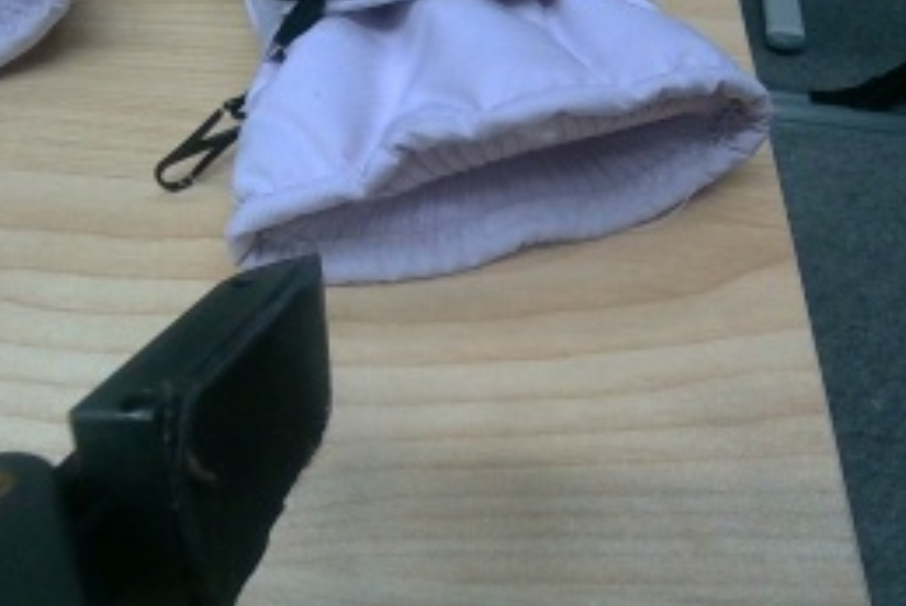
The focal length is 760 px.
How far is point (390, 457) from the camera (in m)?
0.133
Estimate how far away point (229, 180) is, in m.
0.182
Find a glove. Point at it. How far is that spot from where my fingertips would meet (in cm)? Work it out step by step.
Where the fingertips would meet: at (608, 310), depth ~ 11.2 cm
Glove: at (494, 113), depth ~ 14.3 cm
Forward = object depth - fingertip depth = 14.3 - 11.2 = 3.1 cm
Right of the fingertips ~ -1.9 cm
Down from the fingertips ~ -3.5 cm
Total distance = sqrt(forward**2 + right**2 + down**2) = sqrt(3.1**2 + (-1.9)**2 + (-3.5)**2) = 5.0 cm
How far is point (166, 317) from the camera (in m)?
0.153
